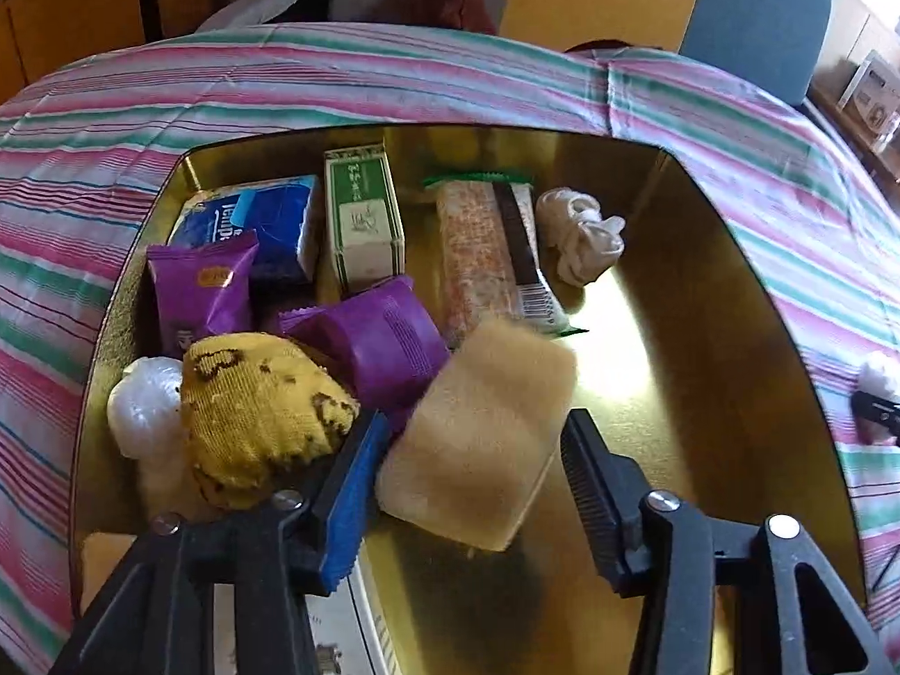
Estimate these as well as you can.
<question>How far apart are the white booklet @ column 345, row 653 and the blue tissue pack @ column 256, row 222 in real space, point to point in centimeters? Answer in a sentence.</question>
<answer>The distance from the white booklet @ column 345, row 653 to the blue tissue pack @ column 256, row 222 is 16.8 cm.</answer>
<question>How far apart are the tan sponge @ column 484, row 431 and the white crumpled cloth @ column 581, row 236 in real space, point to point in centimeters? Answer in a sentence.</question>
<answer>The distance from the tan sponge @ column 484, row 431 to the white crumpled cloth @ column 581, row 236 is 12.4 cm.</answer>
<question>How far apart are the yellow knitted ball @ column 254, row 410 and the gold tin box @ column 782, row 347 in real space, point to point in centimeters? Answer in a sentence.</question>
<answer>The distance from the yellow knitted ball @ column 254, row 410 to the gold tin box @ column 782, row 347 is 20.8 cm.</answer>
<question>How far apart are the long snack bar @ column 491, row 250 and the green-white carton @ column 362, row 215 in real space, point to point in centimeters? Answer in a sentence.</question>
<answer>The distance from the long snack bar @ column 491, row 250 to the green-white carton @ column 362, row 215 is 5.7 cm.</answer>
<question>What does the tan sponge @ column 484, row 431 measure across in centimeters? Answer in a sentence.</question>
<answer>The real width of the tan sponge @ column 484, row 431 is roughly 3.9 cm.</answer>
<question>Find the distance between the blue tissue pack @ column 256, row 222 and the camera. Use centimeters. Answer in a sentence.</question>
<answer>The image puts the blue tissue pack @ column 256, row 222 at a depth of 17.0 cm.</answer>
